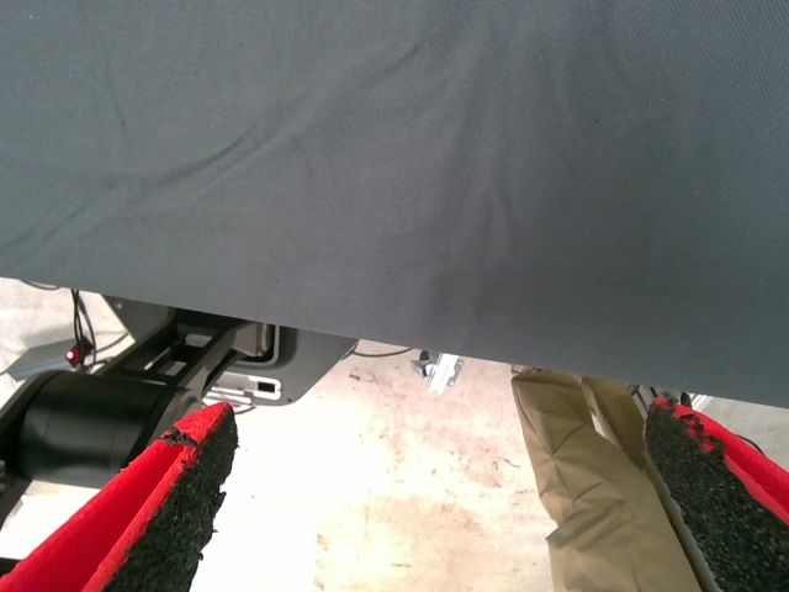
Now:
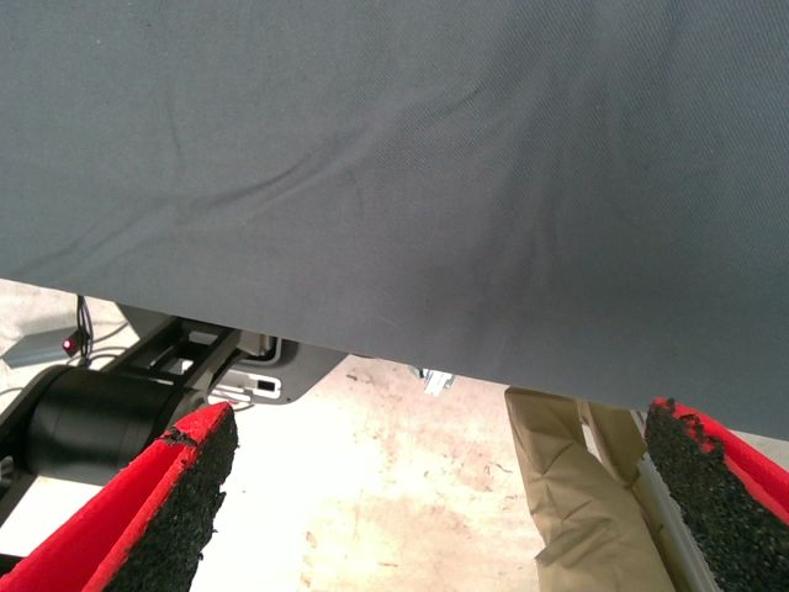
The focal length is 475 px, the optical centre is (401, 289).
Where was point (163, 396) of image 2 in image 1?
[153, 396]
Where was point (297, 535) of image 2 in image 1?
[308, 539]
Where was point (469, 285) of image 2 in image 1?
[428, 254]
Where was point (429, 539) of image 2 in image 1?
[441, 538]
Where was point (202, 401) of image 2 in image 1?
[195, 400]
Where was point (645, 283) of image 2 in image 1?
[608, 243]
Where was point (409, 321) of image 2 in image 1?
[372, 295]
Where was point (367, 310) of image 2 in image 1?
[328, 285]
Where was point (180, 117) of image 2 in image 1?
[121, 93]
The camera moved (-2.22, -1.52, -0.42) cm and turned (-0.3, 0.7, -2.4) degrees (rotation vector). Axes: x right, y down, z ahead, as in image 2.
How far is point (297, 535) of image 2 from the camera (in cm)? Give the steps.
Same point in image 1: (308, 539)
Lens distortion: small
With the camera's turn undone = (308, 539) rotated by (0.3, -0.7, 2.4) degrees = (292, 532)
Parallax in x = 292 - 297 = -5 px, too small to triangulate
Estimated depth ~ 199.4 cm
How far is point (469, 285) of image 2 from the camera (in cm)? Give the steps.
Same point in image 1: (428, 254)
Lens distortion: small
With the camera's turn undone = (428, 254) rotated by (0.3, -0.7, 2.4) degrees = (424, 253)
Parallax in x = 424 - 469 = -45 px
Pixels from centre = 424 - 401 = 23 px
Depth = (focal length * move right - pixels from centre * move ahead) / parallax = (475 * (-2.22) - 23 * (-0.42)) / (-45) = (-1054.5 - (-9.66)) / (-45) = -1044.84 / (-45) = 23.2 cm
